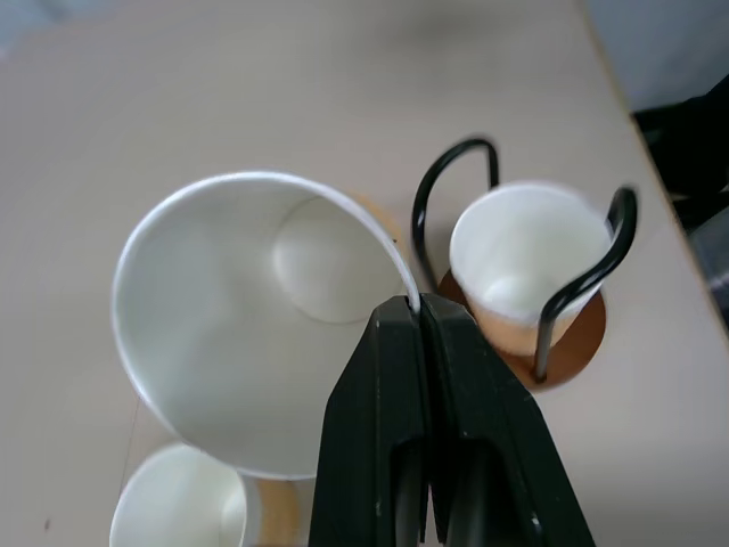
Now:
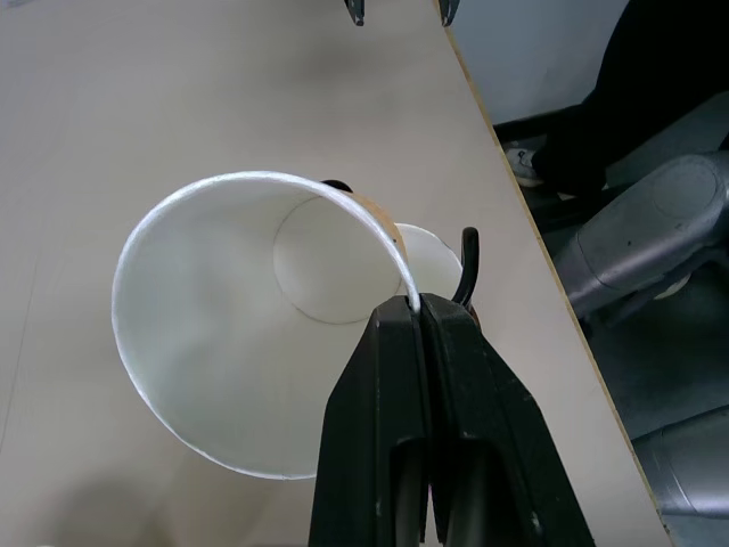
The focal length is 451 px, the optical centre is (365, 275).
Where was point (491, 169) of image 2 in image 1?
[624, 148]
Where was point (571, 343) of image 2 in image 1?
[706, 330]
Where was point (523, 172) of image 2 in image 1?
hidden
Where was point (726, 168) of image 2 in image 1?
out of view
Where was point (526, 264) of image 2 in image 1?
[659, 247]
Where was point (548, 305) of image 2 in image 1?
[681, 290]
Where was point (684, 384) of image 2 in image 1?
out of view
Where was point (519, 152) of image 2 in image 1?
hidden
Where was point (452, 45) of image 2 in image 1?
[588, 21]
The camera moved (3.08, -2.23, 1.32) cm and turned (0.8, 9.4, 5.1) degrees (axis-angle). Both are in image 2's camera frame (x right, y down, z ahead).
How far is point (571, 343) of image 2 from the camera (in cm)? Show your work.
Same point in image 1: (706, 330)
Lens distortion: small
Without the rotation = (706, 330) rotated by (-0.8, -9.4, -5.1) degrees = (605, 306)
Parallax in y = 306 - 343 = -37 px
Pixels from centre = 306 - 275 = 31 px
Depth = (focal length * move down - pixels from centre * move ahead) / parallax = (451 * (-2.23) - 31 * 1.32) / (-37) = (-1005.73 - 40.92) / (-37) = -1046.65 / (-37) = 28.3 cm
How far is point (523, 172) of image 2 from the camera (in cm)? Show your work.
Same point in image 1: hidden, so can't triangulate
Depth ≈ 95.5 cm
